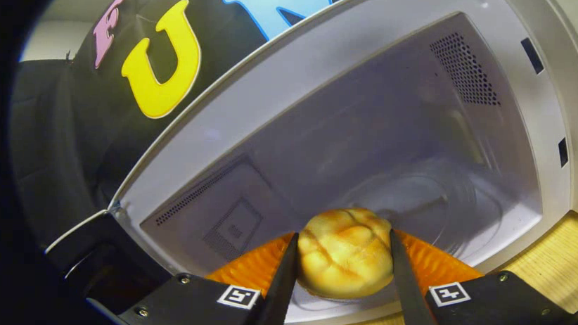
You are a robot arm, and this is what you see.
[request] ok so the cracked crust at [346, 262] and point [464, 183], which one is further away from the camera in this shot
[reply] point [464, 183]
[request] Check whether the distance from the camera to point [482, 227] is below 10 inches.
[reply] yes
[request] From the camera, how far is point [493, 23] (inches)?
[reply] 2.4 inches
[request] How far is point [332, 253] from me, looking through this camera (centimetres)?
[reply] 12.4 centimetres
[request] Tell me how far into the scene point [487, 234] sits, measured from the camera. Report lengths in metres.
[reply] 0.123 metres
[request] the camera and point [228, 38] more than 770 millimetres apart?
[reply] no
